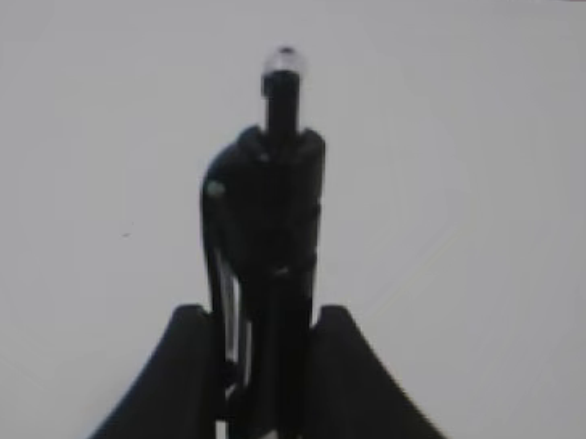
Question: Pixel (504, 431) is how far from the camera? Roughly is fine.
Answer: 0.37 meters

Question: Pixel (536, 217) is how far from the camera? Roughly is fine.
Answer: 0.48 meters

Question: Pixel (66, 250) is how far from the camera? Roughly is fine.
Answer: 0.46 meters

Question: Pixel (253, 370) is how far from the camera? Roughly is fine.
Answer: 0.12 meters

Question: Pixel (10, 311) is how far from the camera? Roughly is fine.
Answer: 0.43 meters

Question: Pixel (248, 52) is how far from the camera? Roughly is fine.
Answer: 0.64 meters

